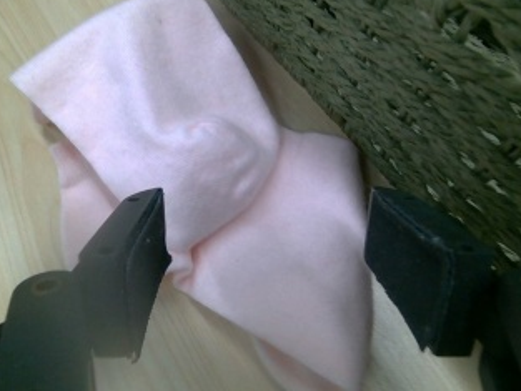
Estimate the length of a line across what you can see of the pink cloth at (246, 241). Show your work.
True size ≈ 15.9 cm
Endpoints: (49, 46), (365, 359)
Apparent size = √((365 − 49)² + (359 − 46)²) = 445 px
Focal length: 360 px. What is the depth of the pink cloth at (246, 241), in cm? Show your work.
Depth = focal length × true size ÷ apparent size = 360 × 15.9 ÷ 445 = 12.9 cm
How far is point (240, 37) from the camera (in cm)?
17.8
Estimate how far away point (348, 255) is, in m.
0.134
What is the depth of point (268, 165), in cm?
14.5
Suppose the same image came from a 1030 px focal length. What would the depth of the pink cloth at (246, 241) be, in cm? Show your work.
Depth = focal length × true size ÷ apparent size = 1030 × 15.9 ÷ 445 = 36.8 cm
